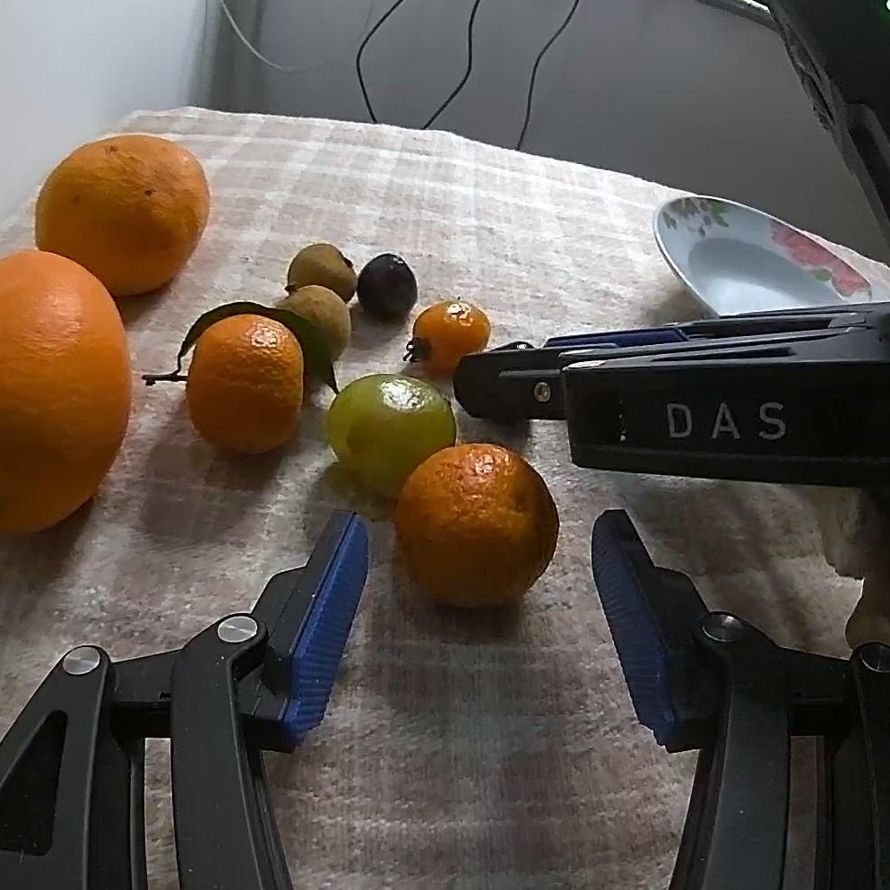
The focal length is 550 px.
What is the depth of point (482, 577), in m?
0.11
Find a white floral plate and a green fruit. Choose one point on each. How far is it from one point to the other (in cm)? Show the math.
White floral plate: pixel (738, 255), depth ~ 28.9 cm
Green fruit: pixel (384, 421), depth ~ 13.6 cm
Gap in the image plane ~ 19.2 cm
Depth gap = 28.9 - 13.6 = 15.3 cm
Total distance = sqrt(gap in the image plane**2 + depth gap**2) = sqrt(19.2**2 + 15.3**2) = 24.6 cm
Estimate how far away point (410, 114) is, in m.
0.58
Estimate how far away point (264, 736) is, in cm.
6.2
